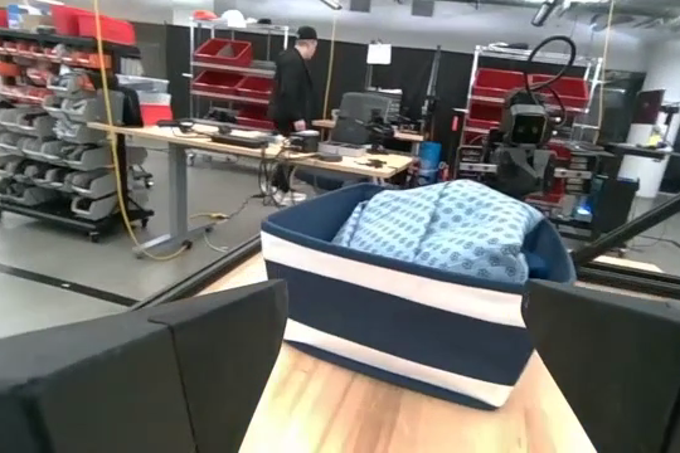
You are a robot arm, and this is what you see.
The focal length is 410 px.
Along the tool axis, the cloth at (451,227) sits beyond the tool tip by 29.5 cm.
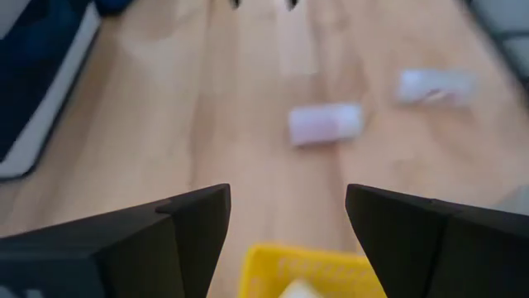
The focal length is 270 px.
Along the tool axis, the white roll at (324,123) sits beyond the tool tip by 12.8 cm.
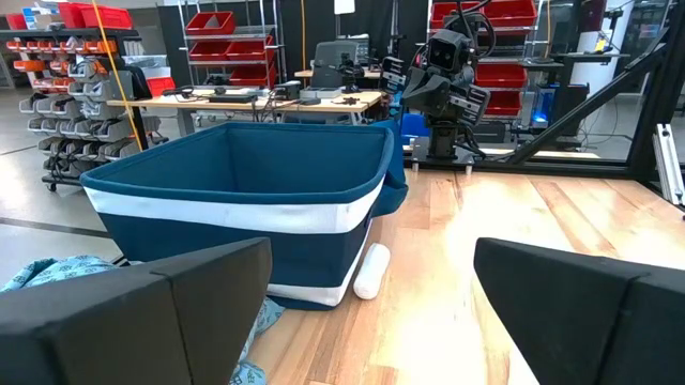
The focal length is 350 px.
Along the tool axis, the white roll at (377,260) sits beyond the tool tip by 24.6 cm.
